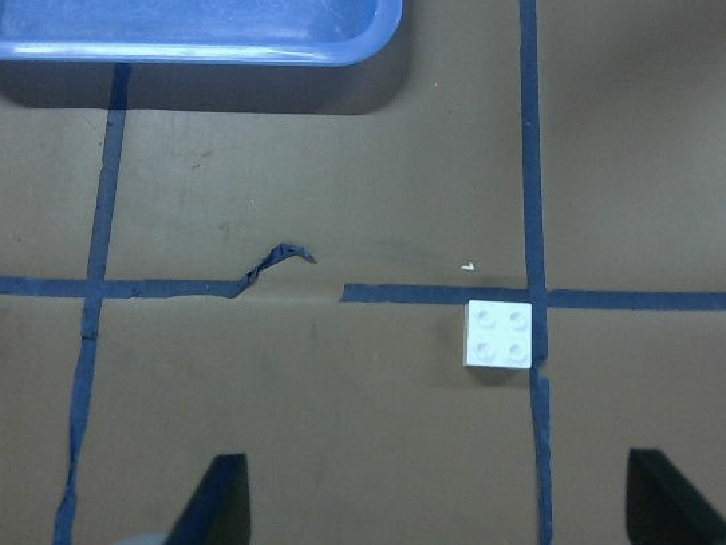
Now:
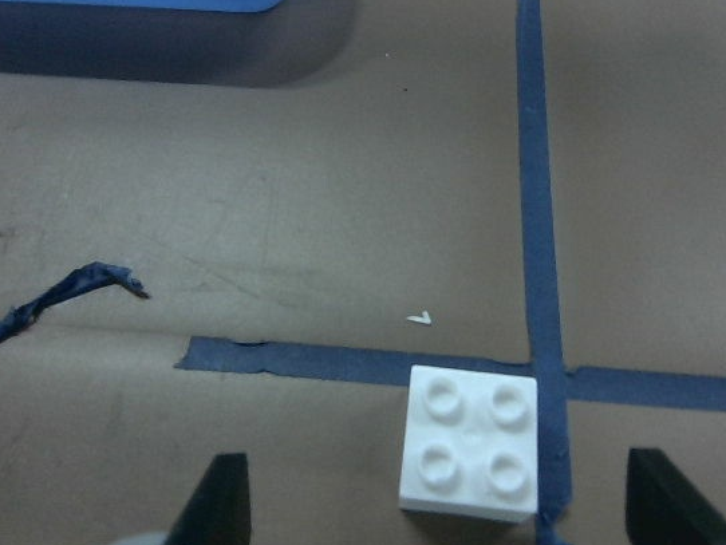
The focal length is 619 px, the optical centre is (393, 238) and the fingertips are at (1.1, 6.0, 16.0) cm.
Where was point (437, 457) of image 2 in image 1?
[483, 346]
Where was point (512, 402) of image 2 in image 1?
[519, 317]
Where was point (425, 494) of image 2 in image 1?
[478, 362]
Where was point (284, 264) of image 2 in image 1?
[389, 238]
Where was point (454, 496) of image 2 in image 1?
[492, 362]
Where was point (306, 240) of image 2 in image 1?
[399, 222]
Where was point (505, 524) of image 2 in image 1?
[514, 370]
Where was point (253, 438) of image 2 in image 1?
[386, 336]
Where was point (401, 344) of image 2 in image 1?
[458, 282]
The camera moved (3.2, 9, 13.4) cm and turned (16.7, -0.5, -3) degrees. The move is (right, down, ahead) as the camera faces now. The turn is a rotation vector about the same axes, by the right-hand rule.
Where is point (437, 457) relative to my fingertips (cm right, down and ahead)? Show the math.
Match in image 1: (483, 346)
Lens distortion: small
Corrected for the turn = (483, 346) rotated by (-16.7, 0.5, 3) degrees = (487, 554)
Disparity in y = 554 - 457 = 97 px
Pixels from centre = 554 - 238 = 316 px
Depth = (focal length * move down - pixels from centre * move ahead) / disparity = (619 * 9 - 316 * 13.4) / 97 = (5571 - 4234.4) / 97 = 1336.6 / 97 = 13.8 cm
Right of the camera = (x - centre x) * depth / focal length = (437 - 393) * 13.8 / 619 = 1.0 cm
Down from the camera = (y - centre y) * depth / focal length = (457 - 238) * 13.8 / 619 = 4.9 cm
Offset = (right, down, depth) - fingertips = (1.0, 4.9, 13.8) - (1.1, 6.0, 16.0) = (-0.1, -1.1, -2.2) cm
Between the fingers? maybe
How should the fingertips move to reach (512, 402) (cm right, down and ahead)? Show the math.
Match in image 1: (519, 317)
Lens distortion: small
Corrected for the turn = (519, 317) rotated by (-16.7, 0.5, 3) degrees = (526, 521)
Disparity in y = 521 - 402 = 119 px
Pixels from centre = 521 - 238 = 283 px
Depth = (focal length * move down - pixels from centre * move ahead) / disparity = (619 * 9 - 283 * 13.4) / 119 = (5571 - 3792.2) / 119 = 1778.8 / 119 = 14.9 cm
Right of the camera = (x - centre x) * depth / focal length = (512 - 393) * 14.9 / 619 = 2.9 cm
Down from the camera = (y - centre y) * depth / focal length = (402 - 238) * 14.9 / 619 = 3.9 cm
Offset = (right, down, depth) - fingertips = (2.9, 3.9, 14.9) - (1.1, 6.0, 16.0) = (1.8, -2.1, -1.1) cm
Between the fingers? no
